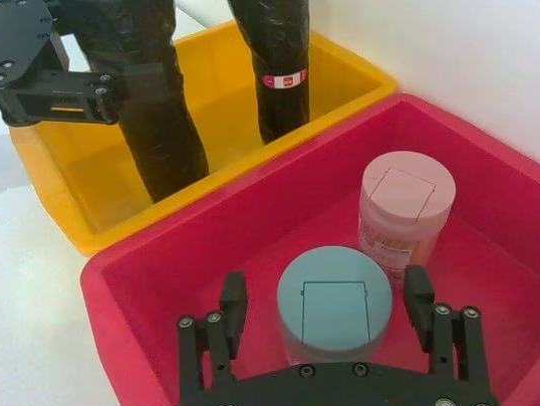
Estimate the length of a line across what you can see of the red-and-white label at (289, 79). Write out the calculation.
True size ≈ 3.2 cm
Edges: (263, 84), (306, 77)
Apparent size = √((306 - 263)² + (84 - 77)²) = 44 px
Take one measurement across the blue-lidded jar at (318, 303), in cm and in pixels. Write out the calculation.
True size ≈ 4.8 cm
Edges: (277, 308), (392, 297)
Apparent size = √((392 - 277)² + (308 - 297)²) = 116 px
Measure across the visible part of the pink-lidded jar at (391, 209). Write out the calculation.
True size ≈ 4.6 cm
Edges: (360, 194), (439, 232)
Apparent size = √((439 - 360)² + (232 - 194)²) = 88 px
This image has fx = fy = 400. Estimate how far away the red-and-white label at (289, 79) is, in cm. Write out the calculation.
Depth = focal length · true size / apparent size = 400 · 3.2 / 44 = 29.1 cm
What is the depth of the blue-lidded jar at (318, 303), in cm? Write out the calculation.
Depth = focal length · true size / apparent size = 400 · 4.8 / 116 = 16.6 cm
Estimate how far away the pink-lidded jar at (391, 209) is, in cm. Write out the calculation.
Depth = focal length · true size / apparent size = 400 · 4.6 / 88 = 20.9 cm
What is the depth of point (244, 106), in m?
0.39
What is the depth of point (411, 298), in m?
0.16
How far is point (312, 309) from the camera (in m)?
0.16
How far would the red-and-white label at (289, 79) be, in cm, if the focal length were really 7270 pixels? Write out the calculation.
Depth = focal length · true size / apparent size = 7270 · 3.2 / 44 = 528.7 cm
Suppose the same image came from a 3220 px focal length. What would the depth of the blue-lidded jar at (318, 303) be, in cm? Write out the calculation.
Depth = focal length · true size / apparent size = 3220 · 4.8 / 116 = 133.2 cm
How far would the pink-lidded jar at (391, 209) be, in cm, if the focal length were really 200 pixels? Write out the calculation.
Depth = focal length · true size / apparent size = 200 · 4.6 / 88 = 10.5 cm
